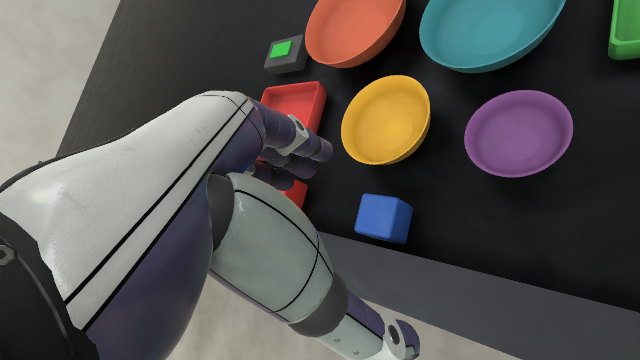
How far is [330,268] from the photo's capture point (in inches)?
3.95

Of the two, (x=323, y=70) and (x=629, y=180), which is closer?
(x=629, y=180)

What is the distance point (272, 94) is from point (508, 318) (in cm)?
52.6

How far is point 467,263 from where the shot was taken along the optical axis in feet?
1.174

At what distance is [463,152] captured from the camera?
1.300 ft

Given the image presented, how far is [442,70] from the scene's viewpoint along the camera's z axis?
17.58 inches

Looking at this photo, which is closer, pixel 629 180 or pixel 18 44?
pixel 629 180

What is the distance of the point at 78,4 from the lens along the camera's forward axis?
14.935ft

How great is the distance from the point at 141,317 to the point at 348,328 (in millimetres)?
66

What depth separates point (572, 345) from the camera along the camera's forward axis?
252 millimetres

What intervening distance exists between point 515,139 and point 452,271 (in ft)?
0.537

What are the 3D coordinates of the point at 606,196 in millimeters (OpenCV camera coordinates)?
(266, 15, 305)

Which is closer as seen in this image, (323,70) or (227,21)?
(323,70)

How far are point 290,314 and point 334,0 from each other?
594 millimetres

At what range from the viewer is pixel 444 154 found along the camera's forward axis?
1.344ft

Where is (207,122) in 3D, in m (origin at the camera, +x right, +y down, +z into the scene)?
(-0.032, -0.017, 0.095)

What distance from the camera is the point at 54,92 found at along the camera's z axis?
4442 mm

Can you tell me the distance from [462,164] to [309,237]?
0.349 m

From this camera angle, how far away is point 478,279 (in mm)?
303

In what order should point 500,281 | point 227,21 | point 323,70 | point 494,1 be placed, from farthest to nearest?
point 227,21 → point 323,70 → point 494,1 → point 500,281

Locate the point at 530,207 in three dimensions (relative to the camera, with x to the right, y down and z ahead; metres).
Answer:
(0.217, 0.028, 0.338)

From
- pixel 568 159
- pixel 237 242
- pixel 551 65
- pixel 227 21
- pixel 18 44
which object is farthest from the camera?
pixel 18 44

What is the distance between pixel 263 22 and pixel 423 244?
2.087 feet
